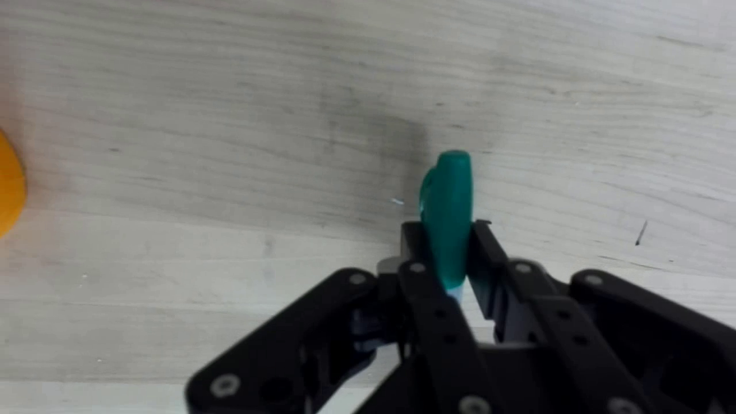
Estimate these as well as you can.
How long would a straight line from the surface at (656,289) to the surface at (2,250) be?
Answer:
0.306 meters
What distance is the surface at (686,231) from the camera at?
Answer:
0.216 meters
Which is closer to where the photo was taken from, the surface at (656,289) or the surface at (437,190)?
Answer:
The surface at (437,190)
